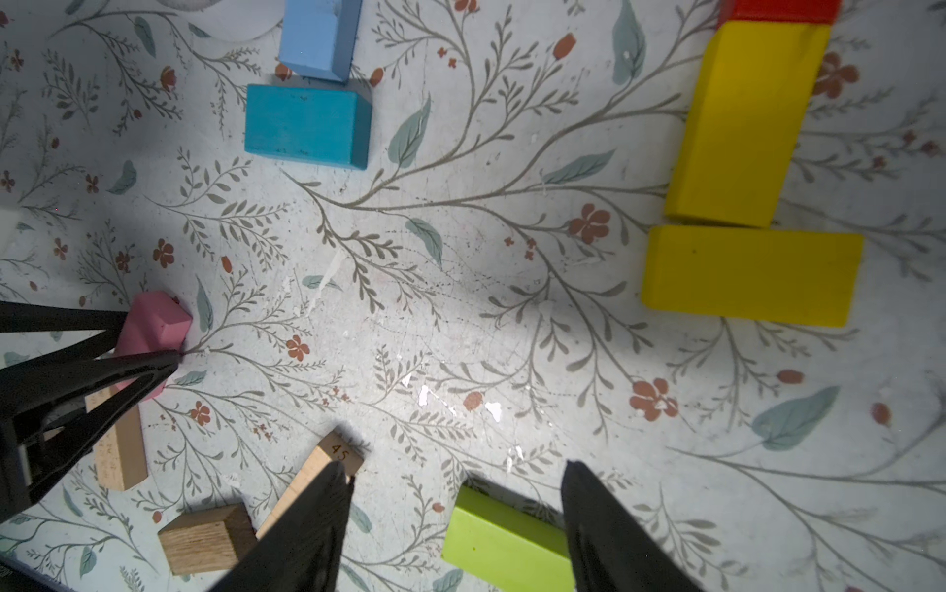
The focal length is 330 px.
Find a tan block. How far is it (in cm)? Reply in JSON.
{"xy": [205, 539], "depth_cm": 20.3}
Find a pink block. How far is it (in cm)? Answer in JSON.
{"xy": [155, 327], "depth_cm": 18.6}
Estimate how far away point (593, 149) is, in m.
0.14
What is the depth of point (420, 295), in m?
0.17
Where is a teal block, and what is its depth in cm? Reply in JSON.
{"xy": [303, 124], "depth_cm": 15.4}
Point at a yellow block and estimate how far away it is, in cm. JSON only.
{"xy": [763, 58], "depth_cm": 11.0}
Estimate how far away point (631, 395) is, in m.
0.15
